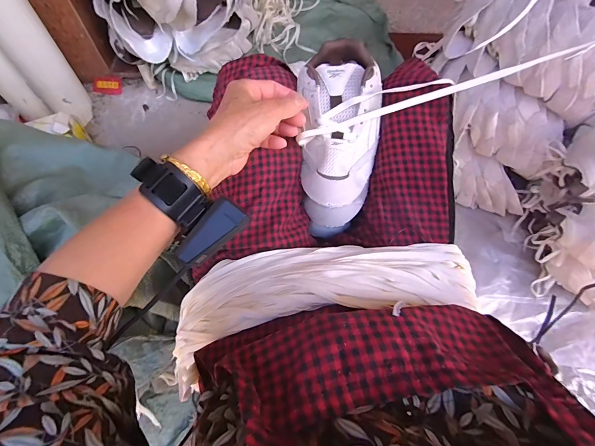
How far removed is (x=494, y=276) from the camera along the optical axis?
78.4 centimetres

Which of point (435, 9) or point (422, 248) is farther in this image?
point (435, 9)

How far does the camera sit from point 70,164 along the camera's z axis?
0.617m

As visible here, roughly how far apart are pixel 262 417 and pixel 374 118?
0.360 m

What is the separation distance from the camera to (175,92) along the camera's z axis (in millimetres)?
882

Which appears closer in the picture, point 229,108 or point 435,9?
point 229,108

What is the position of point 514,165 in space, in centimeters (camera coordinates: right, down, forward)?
(51.4, -13.8, 73.9)

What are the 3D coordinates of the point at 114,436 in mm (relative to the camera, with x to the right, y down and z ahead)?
(-112, 131, 182)

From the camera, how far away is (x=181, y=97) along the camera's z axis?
0.891 m

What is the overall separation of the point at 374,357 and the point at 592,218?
691 mm

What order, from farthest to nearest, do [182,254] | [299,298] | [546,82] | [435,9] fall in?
1. [435,9]
2. [546,82]
3. [299,298]
4. [182,254]

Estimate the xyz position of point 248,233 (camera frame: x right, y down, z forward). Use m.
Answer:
(-0.063, 0.013, 0.383)

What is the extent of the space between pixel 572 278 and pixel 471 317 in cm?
66.0

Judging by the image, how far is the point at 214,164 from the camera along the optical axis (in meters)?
0.269

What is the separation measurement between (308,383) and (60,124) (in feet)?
3.083

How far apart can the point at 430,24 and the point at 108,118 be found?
1.136 m

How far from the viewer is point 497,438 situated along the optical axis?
0.644 feet

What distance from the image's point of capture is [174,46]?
0.775 metres

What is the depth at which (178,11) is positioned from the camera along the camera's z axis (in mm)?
640

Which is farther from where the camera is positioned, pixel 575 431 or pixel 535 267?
pixel 535 267

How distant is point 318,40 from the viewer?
3.264 feet

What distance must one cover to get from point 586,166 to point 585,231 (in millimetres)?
129

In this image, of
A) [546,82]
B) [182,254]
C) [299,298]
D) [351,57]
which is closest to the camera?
[182,254]
